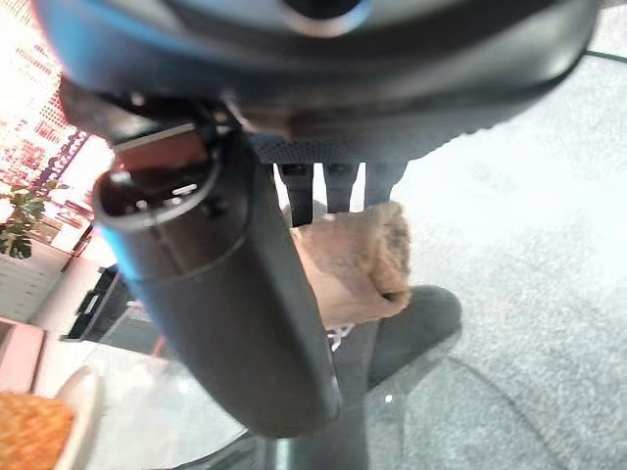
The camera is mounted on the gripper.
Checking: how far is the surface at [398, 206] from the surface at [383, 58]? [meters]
About 0.104 m.
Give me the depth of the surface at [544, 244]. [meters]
About 0.441 m.
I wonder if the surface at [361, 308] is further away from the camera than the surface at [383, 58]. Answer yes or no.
Yes.
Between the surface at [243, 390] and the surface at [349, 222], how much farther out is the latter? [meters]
About 0.058 m.
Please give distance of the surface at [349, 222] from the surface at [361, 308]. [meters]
About 0.045 m.
